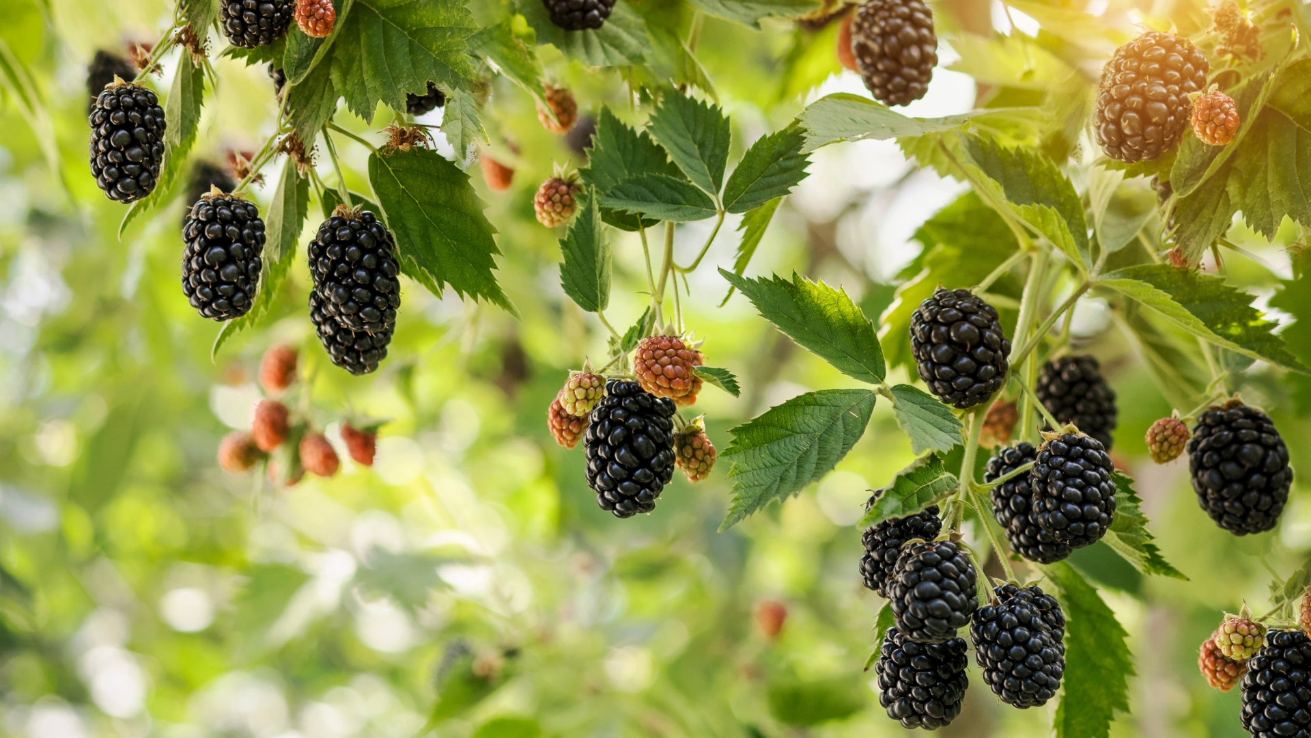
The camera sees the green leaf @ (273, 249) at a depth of 228 millimetres.
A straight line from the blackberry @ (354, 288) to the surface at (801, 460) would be 88 millimetres long.
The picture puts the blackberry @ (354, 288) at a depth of 217 millimetres.
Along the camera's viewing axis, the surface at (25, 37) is 318 millimetres out.
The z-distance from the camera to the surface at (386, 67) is 221 millimetres.
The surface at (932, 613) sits 191 millimetres from the camera.
